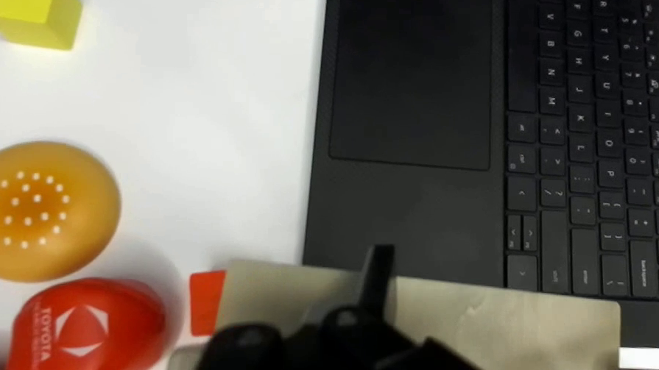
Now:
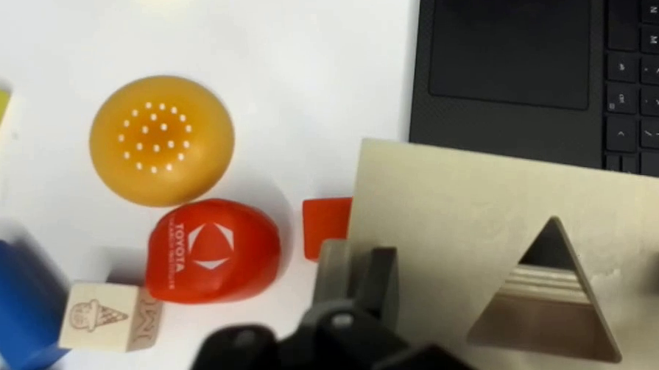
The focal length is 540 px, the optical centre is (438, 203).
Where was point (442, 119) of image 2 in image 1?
[342, 182]
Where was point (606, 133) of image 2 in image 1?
[507, 193]
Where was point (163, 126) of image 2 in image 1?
[37, 197]
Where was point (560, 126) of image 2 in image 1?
[462, 186]
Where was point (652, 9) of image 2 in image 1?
[550, 72]
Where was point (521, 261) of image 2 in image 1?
hidden
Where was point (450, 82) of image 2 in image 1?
[351, 145]
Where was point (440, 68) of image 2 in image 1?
[341, 130]
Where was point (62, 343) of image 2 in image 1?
out of view
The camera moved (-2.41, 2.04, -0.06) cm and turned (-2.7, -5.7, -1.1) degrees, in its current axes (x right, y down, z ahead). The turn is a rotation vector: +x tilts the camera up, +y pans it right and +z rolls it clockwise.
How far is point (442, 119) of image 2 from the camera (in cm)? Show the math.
Same point in image 1: (342, 182)
Lens distortion: small
Without the rotation = (342, 182) rotated by (2.7, 5.7, 1.1) degrees = (397, 156)
Disparity in x = 397 − 442 = -45 px
Pixels from centre = 397 − 438 = -41 px
Depth = (focal length × move right − pixels from centre × move ahead) ÷ disparity = (540 × (-2.41) − (-41) × (-0.06)) ÷ (-45) = (-1301.4 − 2.46) ÷ (-45) = -1303.86 ÷ (-45) = 29.0 cm
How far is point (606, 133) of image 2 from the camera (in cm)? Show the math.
Same point in image 1: (507, 193)
Lens distortion: small
Without the rotation = (507, 193) rotated by (2.7, 5.7, 1.1) degrees = (563, 169)
Disparity in x = 563 − 606 = -43 px
Pixels from centre = 563 − 438 = 125 px
Depth = (focal length × move right − pixels from centre × move ahead) ÷ disparity = (540 × (-2.41) − 125 × (-0.06)) ÷ (-43) = (-1301.4 − (-7.5)) ÷ (-43) = -1293.9 ÷ (-43) = 30.1 cm
